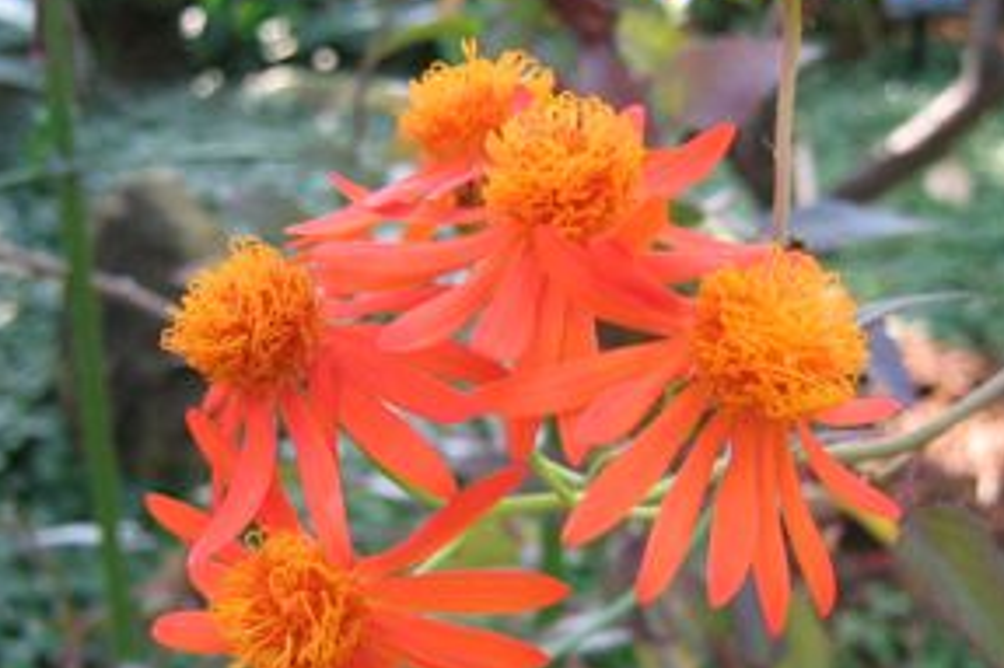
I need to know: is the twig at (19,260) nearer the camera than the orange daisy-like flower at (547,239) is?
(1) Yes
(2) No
2
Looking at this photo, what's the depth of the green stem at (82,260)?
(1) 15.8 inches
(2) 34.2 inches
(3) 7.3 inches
1
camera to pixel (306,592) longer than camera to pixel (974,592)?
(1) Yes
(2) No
2
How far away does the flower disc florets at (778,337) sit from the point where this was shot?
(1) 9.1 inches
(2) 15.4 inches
1
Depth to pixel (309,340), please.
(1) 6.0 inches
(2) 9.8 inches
2
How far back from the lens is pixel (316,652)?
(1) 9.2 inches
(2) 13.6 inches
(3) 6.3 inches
1
